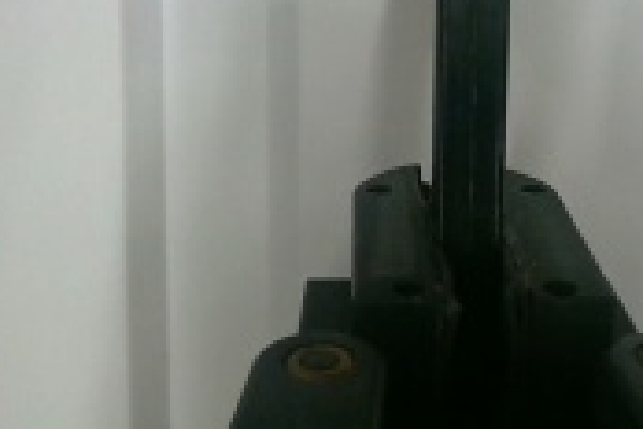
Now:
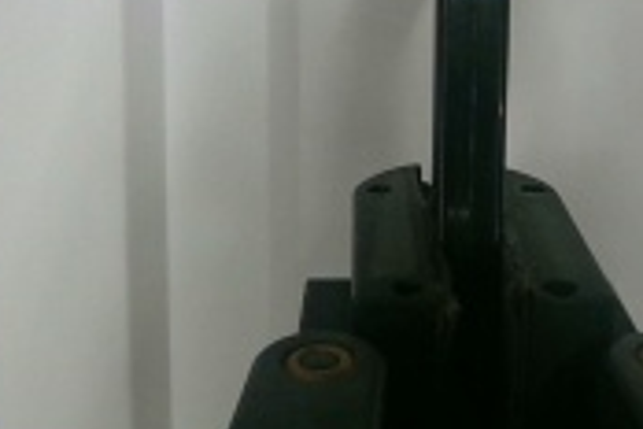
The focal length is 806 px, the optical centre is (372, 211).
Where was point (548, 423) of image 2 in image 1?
on the gripper
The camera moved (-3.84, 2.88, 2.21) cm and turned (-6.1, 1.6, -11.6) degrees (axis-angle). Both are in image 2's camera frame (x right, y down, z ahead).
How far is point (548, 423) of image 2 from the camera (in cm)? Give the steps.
Same point in image 1: it moves with the camera, so can't triangulate
Depth by eye ≈ 7.8 cm
